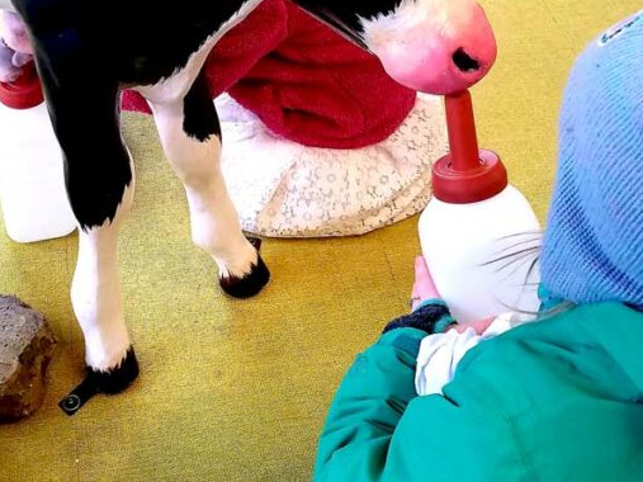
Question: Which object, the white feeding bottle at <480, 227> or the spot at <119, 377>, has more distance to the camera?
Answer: spot at <119, 377>

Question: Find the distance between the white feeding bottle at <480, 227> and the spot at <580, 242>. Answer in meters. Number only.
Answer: 0.325

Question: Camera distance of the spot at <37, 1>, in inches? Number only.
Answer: 52.1

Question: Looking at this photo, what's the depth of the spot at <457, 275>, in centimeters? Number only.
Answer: 139.4

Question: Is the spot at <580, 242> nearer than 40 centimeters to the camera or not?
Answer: No.

